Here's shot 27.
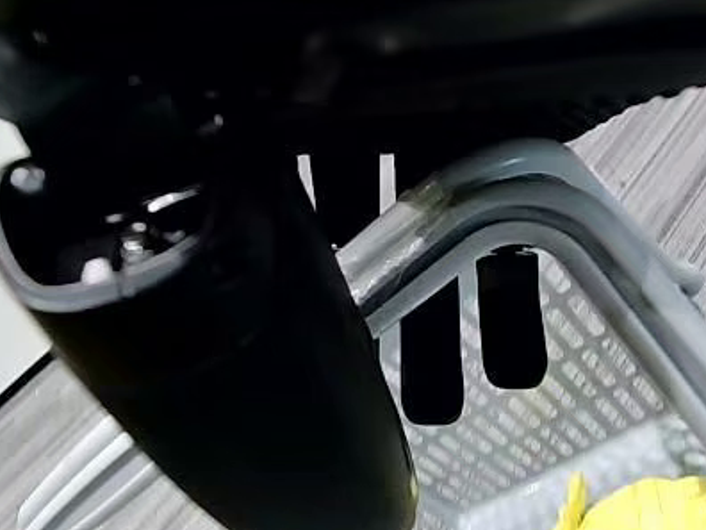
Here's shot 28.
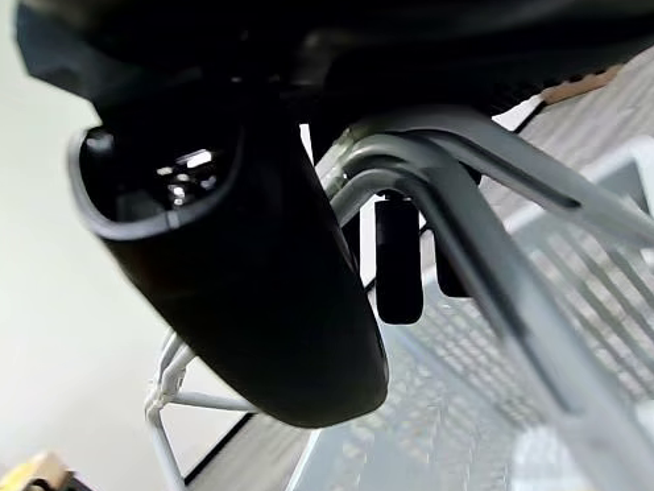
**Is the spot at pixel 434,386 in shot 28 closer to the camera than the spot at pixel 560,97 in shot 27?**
no

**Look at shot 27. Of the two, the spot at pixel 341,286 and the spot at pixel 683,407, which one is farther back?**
the spot at pixel 683,407

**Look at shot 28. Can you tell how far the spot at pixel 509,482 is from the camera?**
approximately 0.358 meters

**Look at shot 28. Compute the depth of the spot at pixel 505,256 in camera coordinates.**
approximately 0.065 meters

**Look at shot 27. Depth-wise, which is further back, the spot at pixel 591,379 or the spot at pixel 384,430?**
the spot at pixel 591,379

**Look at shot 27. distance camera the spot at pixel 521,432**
approximately 0.325 meters

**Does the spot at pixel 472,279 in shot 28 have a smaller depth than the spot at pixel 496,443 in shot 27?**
yes

